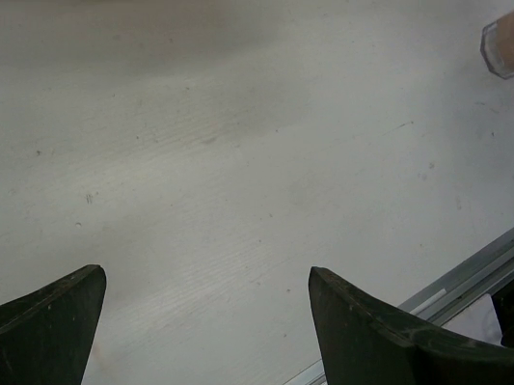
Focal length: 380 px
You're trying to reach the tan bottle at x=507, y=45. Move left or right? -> Right.
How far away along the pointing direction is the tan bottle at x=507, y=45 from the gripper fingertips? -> 314 millimeters.
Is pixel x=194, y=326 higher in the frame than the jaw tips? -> No.
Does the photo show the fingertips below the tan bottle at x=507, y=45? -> Yes.
